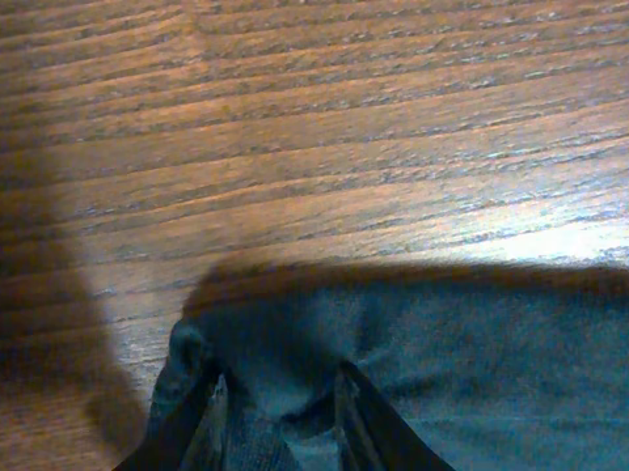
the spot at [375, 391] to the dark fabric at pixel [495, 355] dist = 0.04 meters
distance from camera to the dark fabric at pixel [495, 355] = 0.10 meters
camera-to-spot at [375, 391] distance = 0.08 meters
